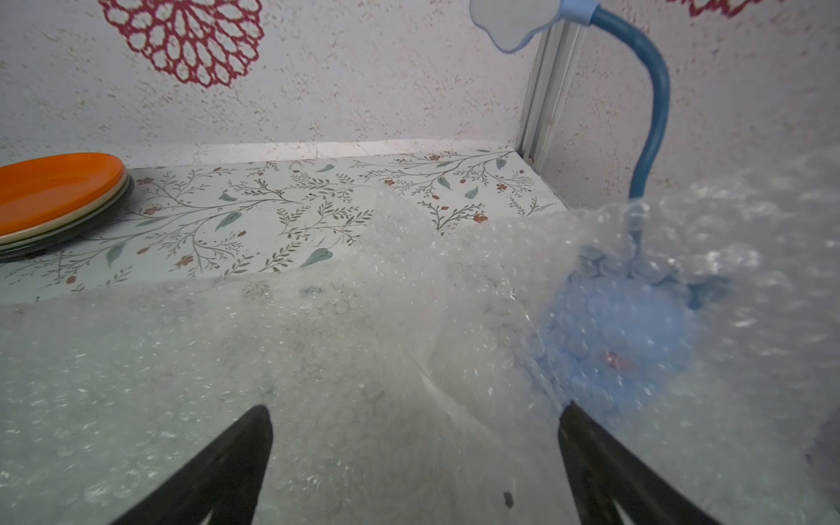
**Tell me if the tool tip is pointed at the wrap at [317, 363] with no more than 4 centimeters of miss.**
no

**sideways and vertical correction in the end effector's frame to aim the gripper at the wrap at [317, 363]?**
6.8 centimeters left, 6.0 centimeters down

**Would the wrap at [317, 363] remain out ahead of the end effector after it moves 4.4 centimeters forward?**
yes

